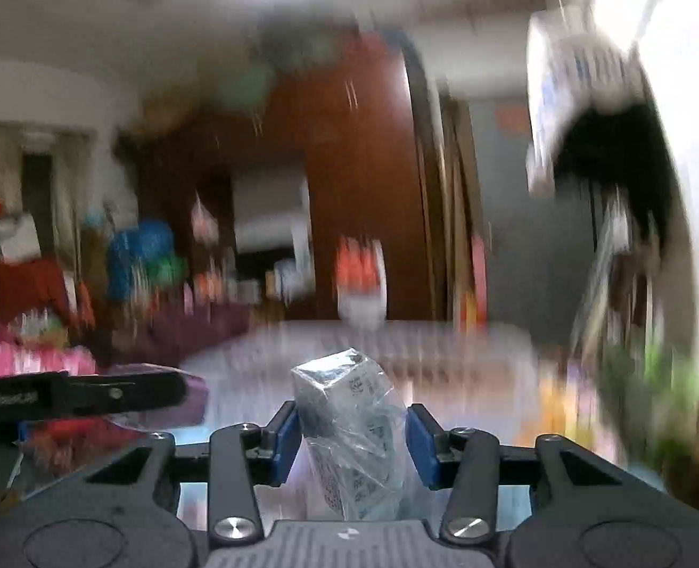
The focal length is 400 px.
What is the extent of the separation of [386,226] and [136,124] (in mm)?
2963

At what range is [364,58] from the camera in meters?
2.42

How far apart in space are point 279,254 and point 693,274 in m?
2.79

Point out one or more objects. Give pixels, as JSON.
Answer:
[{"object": "silver-white box", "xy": [351, 435]}]

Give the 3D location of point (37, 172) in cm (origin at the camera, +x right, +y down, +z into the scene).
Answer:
(-289.7, -111.3, 274.4)

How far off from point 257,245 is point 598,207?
2.62 m

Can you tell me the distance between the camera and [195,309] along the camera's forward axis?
3.896 feet

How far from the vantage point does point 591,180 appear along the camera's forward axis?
98.0 cm

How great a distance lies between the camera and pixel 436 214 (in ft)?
8.34

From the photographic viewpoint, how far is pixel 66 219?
3047 mm

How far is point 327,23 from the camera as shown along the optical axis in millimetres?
2634

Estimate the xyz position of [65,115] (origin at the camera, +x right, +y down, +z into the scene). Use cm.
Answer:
(-280.9, -175.0, 293.0)

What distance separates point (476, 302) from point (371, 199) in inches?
38.18

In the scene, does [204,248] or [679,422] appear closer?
[679,422]

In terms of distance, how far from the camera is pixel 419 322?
2436 millimetres

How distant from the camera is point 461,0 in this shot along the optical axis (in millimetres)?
2477

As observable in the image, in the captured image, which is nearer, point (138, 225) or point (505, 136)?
point (505, 136)

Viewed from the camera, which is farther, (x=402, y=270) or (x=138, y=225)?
(x=138, y=225)
